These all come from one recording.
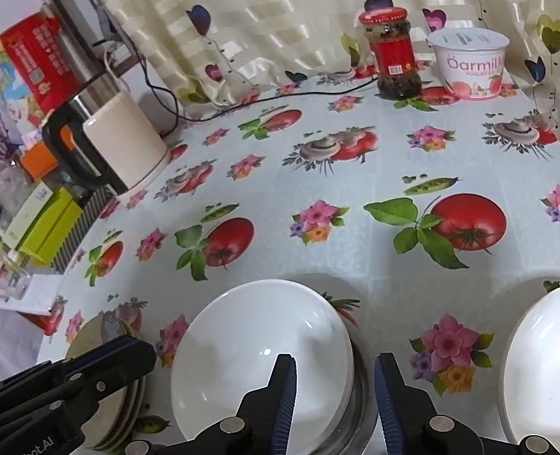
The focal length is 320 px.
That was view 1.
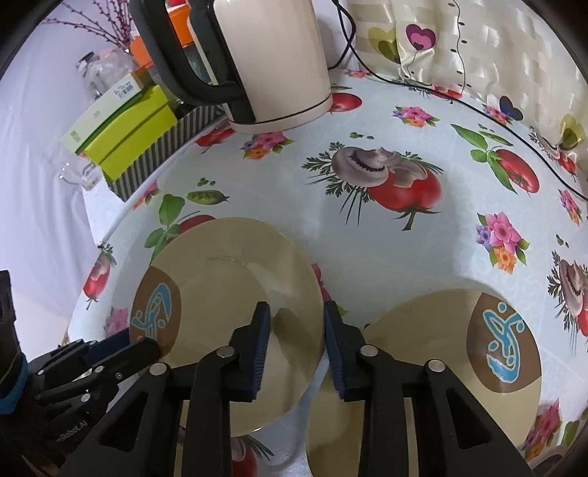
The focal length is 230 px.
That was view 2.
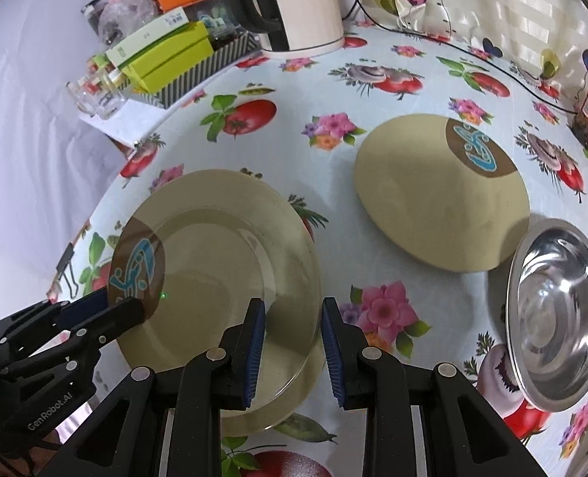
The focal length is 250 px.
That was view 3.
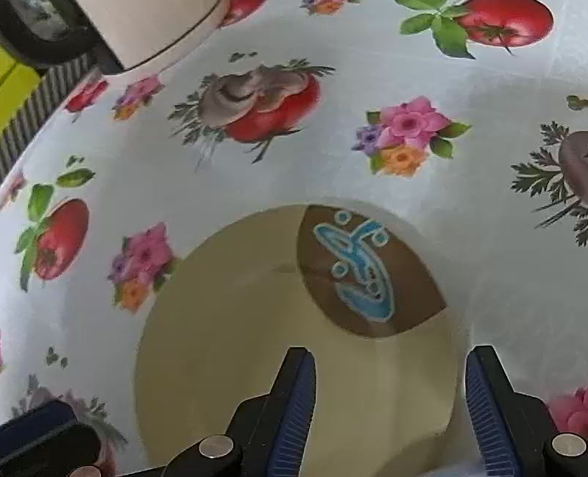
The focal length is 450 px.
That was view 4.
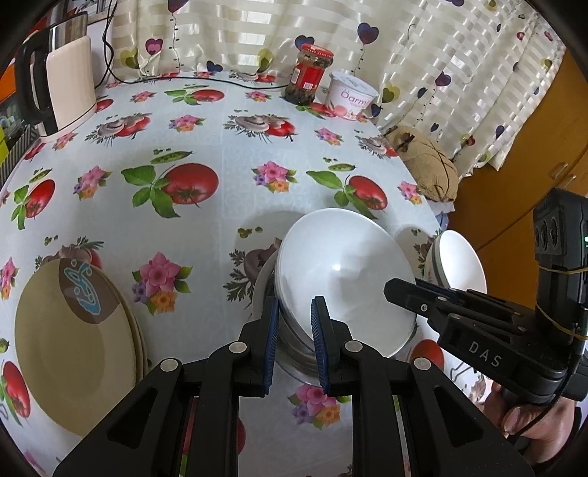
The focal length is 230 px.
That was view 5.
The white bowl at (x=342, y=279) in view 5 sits 189 millimetres from the camera.
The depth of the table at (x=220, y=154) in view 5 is 269 millimetres.
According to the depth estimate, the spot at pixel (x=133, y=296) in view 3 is 140 millimetres from the camera.
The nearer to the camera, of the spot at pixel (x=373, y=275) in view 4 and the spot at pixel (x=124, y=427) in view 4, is the spot at pixel (x=373, y=275) in view 4.
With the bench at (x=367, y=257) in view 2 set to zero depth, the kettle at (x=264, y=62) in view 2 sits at 23 millimetres.
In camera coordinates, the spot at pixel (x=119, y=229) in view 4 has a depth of 287 millimetres.
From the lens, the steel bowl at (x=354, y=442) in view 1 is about 138 millimetres away.
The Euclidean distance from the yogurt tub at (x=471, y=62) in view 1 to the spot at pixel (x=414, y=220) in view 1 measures 248 millimetres.
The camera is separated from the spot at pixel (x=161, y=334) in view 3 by 137 millimetres.
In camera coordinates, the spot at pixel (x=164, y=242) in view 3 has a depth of 152 millimetres.
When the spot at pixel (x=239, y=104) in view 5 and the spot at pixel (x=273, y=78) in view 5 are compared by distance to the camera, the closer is the spot at pixel (x=239, y=104) in view 5.
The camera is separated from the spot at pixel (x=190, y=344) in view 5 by 158 millimetres.
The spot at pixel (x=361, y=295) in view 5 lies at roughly 182 millimetres from the camera.
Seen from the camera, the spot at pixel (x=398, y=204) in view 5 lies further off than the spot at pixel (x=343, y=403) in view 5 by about 163 millimetres.
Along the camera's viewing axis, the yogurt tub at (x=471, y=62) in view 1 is 317 millimetres out.
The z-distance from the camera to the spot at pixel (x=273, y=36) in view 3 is 286 millimetres.
